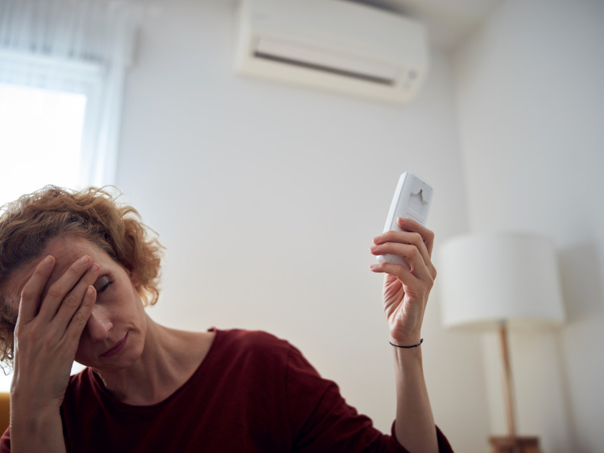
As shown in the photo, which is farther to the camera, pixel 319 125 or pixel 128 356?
pixel 319 125

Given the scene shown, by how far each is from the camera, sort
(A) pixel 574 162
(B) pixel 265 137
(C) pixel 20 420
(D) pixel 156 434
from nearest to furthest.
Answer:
(C) pixel 20 420, (D) pixel 156 434, (A) pixel 574 162, (B) pixel 265 137

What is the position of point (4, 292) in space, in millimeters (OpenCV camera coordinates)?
(-565, 126, 979)

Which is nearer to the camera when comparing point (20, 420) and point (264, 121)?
point (20, 420)

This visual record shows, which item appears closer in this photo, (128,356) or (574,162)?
(128,356)

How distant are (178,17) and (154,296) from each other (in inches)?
59.7

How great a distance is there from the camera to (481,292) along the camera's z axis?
1.84 m

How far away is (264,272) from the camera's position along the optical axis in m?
2.10

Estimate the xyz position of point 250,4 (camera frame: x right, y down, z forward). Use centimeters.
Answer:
(-22, -95, 221)

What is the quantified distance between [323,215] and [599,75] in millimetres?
1150

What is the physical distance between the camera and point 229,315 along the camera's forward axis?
200cm

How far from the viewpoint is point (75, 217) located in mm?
1037

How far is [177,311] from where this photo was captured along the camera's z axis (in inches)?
76.4

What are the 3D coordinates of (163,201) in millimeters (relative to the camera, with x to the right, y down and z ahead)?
(-550, -100, 2055)

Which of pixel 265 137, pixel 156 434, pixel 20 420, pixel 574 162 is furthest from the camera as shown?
pixel 265 137

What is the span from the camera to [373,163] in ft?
7.95

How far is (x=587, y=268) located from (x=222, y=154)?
1467mm

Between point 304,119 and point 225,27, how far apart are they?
1.85 feet

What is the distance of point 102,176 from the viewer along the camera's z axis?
6.35ft

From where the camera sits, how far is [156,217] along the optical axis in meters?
2.02

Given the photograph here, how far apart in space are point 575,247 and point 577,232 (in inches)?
2.1

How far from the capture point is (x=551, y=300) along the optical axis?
1795 millimetres

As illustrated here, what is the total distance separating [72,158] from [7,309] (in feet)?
3.77
